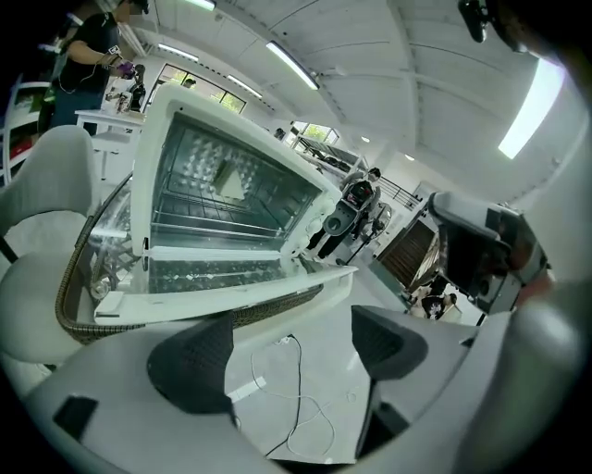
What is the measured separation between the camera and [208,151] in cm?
30.8

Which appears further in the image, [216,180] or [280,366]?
[280,366]

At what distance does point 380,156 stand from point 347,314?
3.013 meters

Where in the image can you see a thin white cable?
(310, 397)

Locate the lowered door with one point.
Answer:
[223,288]

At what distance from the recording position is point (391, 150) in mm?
2222

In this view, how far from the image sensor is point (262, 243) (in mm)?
393

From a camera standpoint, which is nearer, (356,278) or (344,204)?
(344,204)

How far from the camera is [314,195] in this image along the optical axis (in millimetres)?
333

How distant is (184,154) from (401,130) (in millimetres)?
3403

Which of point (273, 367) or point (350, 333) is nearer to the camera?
point (273, 367)

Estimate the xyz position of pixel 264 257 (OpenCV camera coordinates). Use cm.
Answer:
(-7.6, 4.7, 34.8)

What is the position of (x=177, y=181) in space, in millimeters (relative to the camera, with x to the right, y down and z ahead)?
(-322, -159, 303)

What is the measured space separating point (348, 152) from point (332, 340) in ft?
9.591

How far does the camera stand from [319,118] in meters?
3.224

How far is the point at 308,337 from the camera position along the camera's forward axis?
2.986ft

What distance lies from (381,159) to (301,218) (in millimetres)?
3167

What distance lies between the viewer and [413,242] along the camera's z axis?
426.7cm

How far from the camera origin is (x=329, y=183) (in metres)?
0.305
